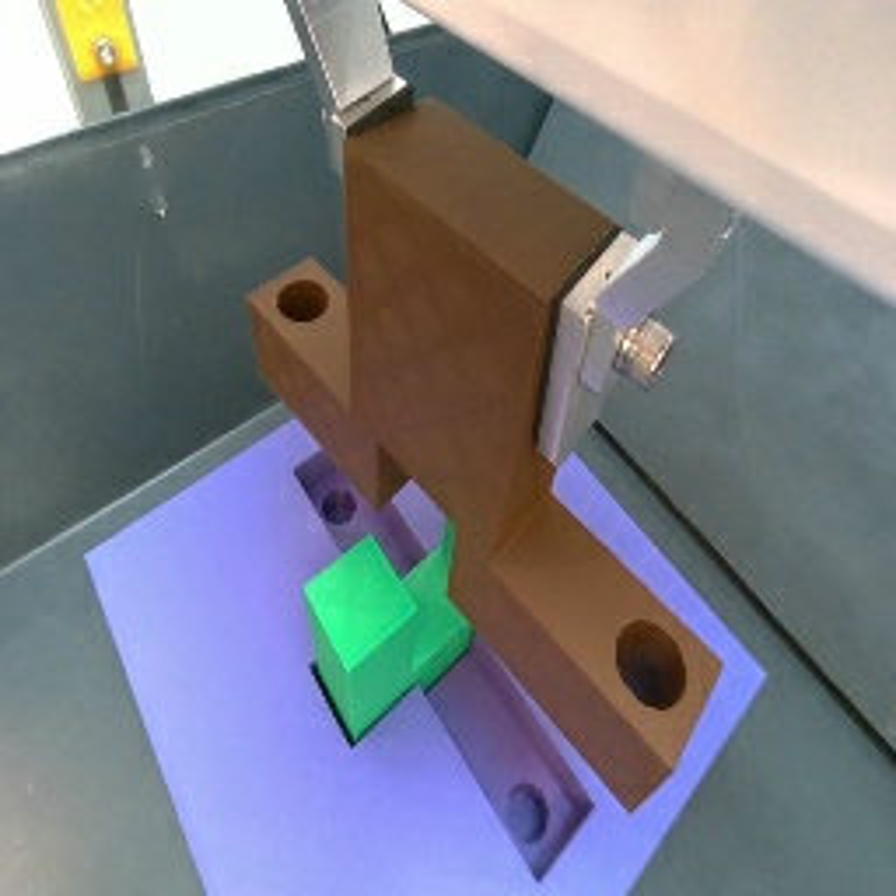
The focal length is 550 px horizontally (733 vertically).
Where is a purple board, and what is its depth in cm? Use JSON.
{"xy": [201, 600], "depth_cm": 24.9}
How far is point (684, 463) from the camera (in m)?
0.36
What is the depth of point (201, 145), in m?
0.30
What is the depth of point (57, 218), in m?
0.27
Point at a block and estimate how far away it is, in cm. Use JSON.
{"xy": [362, 614], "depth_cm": 19.5}
